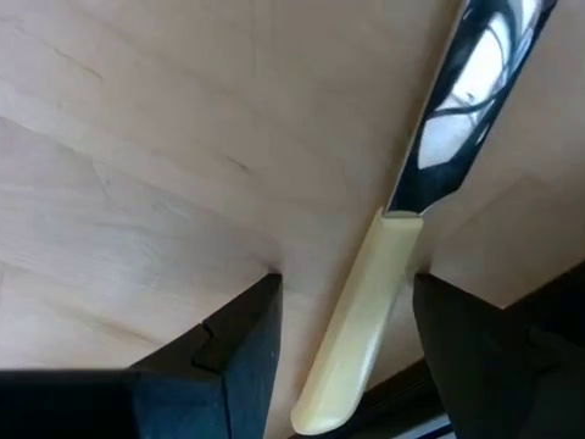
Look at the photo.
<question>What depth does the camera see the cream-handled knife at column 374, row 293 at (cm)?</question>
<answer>It's roughly 10.2 cm from the lens.</answer>
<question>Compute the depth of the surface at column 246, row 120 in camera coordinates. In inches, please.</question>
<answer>Somewhere near 3.0 in.</answer>
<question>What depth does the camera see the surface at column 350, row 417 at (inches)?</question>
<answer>5.5 in, roughly.</answer>
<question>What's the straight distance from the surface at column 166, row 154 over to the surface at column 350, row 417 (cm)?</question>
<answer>They're about 11.3 cm apart.</answer>
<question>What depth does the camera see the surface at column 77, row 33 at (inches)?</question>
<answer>It's 2.6 in away.</answer>
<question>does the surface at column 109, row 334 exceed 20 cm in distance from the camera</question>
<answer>Nope</answer>
